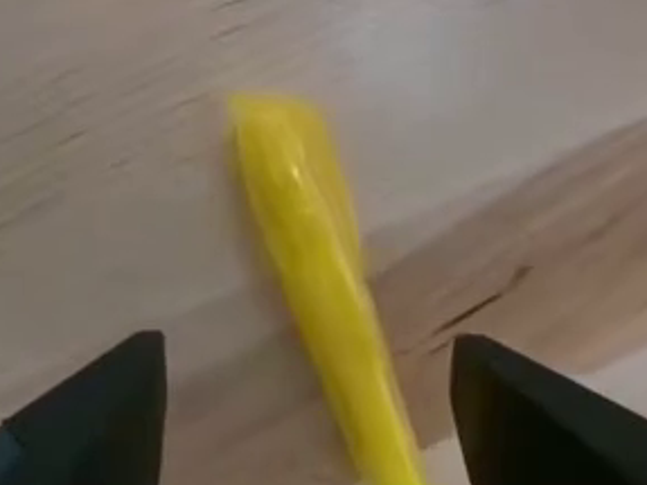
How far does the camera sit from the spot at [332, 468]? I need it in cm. 13.1
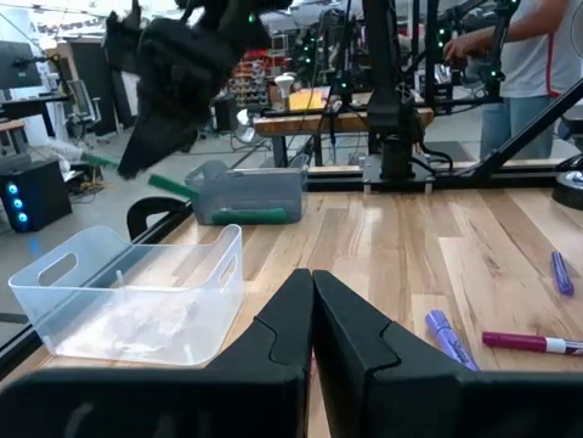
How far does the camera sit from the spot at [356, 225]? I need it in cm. 60.7
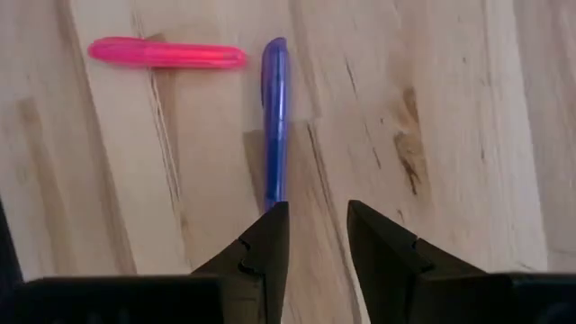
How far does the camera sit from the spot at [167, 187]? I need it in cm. 17.1
